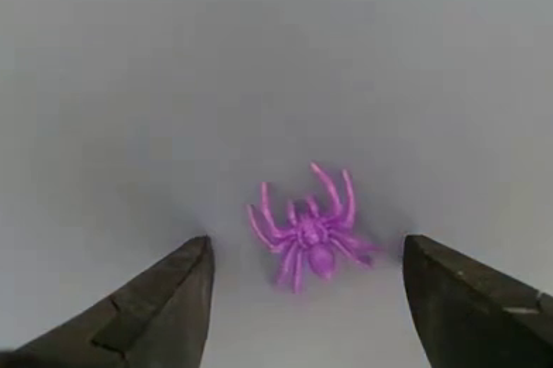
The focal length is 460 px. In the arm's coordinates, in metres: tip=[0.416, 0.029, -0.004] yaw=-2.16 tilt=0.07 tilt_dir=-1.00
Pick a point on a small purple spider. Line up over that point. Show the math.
Small purple spider: pixel (316, 234)
Going straight down, the gripper lands at: (305, 264)
Offset right in the image ~ 0.002 m
Offset up in the image ~ 0.009 m
Image right, in the arm's axes = (cos(yaw), sin(yaw)) = (cos(-2.16), sin(-2.16)) = (-0.556, -0.831)
Image up, in the arm's axes = (-sin(yaw), cos(yaw)) = (0.831, -0.556)
Move = offset right * image right + offset up * image up = 0.002 * (-0.556, -0.831) + 0.009 * (0.831, -0.556) = (0.006, -0.007) m
Goal = tip + move = (0.416, 0.029) + (0.006, -0.007) = (0.422, 0.022) m
Distance to move = sqrt(0.006**2 + (-0.007)**2) = 0.009 m
Lined up before the move (within 0.02 m)? 0.009 < 0.02, so yes
